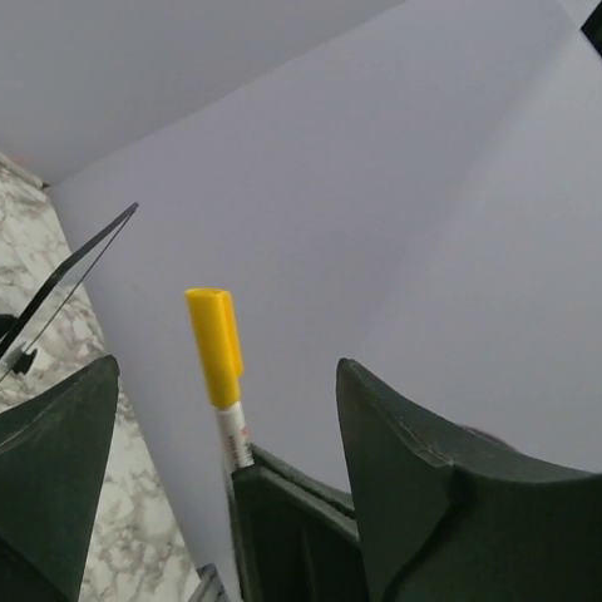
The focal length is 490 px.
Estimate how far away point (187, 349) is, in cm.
85.4
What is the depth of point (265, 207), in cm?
85.6
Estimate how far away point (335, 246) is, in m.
0.824
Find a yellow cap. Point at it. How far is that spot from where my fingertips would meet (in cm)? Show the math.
Where the fingertips would meet: pixel (226, 369), depth ≈ 14.9 cm
Yellow cap: pixel (215, 332), depth ≈ 15.4 cm
Forward = object depth - fingertip depth = 15.4 - 14.9 = 0.5 cm
Right of the fingertips ≈ -0.4 cm
Down from the fingertips ≈ -1.1 cm
Total distance = √(forward² + right² + down²) = √(0.5² + (-0.4)² + (-1.1)²) = 1.3 cm
